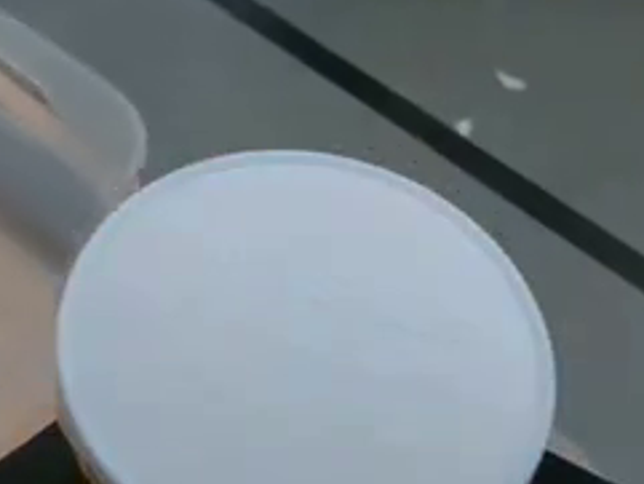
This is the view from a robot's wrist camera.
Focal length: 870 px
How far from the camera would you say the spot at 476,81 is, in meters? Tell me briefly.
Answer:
The depth of the spot at 476,81 is 1.731 meters.
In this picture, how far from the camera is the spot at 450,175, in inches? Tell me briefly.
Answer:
The estimated depth of the spot at 450,175 from the camera is 62.1 inches.
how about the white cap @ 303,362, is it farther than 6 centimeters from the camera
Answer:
Yes
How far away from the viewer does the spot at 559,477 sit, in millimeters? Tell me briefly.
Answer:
The depth of the spot at 559,477 is 86 millimeters.
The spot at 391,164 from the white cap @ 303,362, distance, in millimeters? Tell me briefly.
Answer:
The straight-line distance between the spot at 391,164 and the white cap @ 303,362 is 1507 millimeters.
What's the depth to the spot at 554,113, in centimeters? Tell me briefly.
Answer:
The estimated depth of the spot at 554,113 from the camera is 171.5 centimeters.
